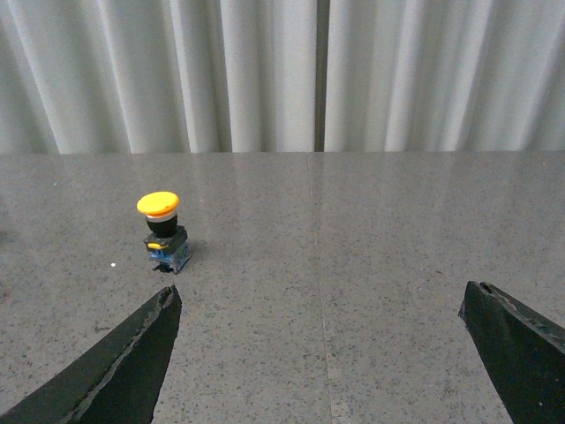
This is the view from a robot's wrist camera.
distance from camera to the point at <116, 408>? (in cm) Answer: Around 6.9 centimeters.
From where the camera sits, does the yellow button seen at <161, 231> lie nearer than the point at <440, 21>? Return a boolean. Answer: True
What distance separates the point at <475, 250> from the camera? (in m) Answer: Around 0.386 meters.
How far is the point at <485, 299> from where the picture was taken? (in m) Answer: Around 0.089 meters.
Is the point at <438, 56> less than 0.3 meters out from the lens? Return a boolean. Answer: False
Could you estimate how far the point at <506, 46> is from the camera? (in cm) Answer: Around 59.8 centimeters.
